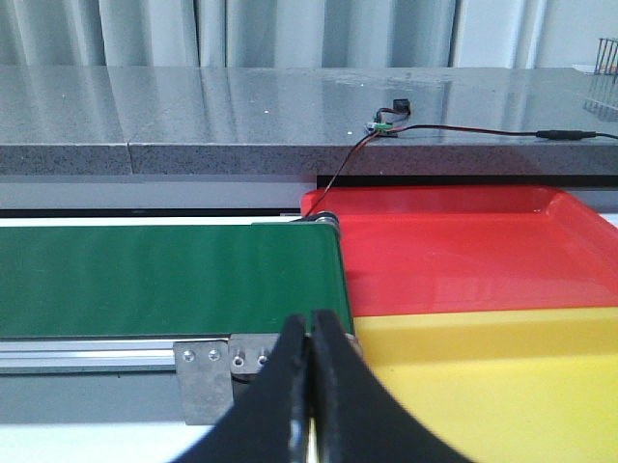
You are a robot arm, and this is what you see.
If this photo were mirrored left to right, would the part of the yellow tray at [502, 387] end up on the left half?
yes

For a narrow frame that holds only half the photo, left or right, which half should go in so the part of the red tray at [463, 251] is excluded?
left

